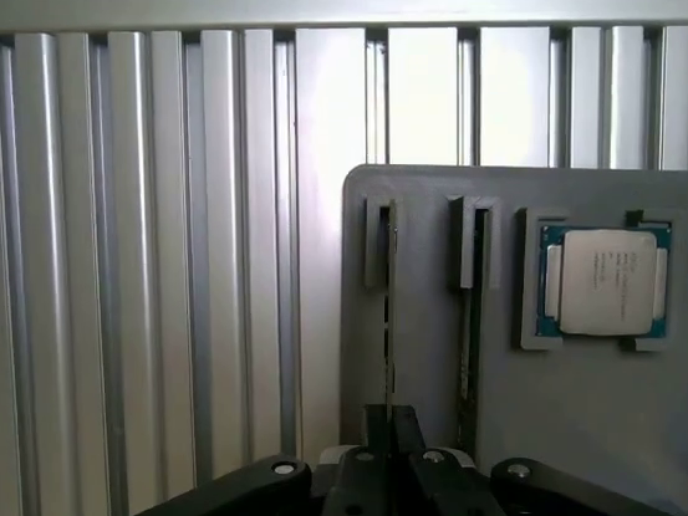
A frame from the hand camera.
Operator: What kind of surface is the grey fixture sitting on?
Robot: It's on a silvery metal surface with parallel ridges and grooves.
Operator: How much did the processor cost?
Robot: Can't tell the price of the processor from a photo.
Operator: Estimate how far the processor chip @ (602, 281) lies from the ram @ (387, 306) in the physical scene. [millimetres] Just the number.
Robot: 86
Operator: How far from the camera would you say the processor chip @ (602, 281) is in millimetres? Just the number.
Robot: 193
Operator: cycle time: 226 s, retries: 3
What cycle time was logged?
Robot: 226 s
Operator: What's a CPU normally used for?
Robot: It runs a computer's instructions and does its main calculations.
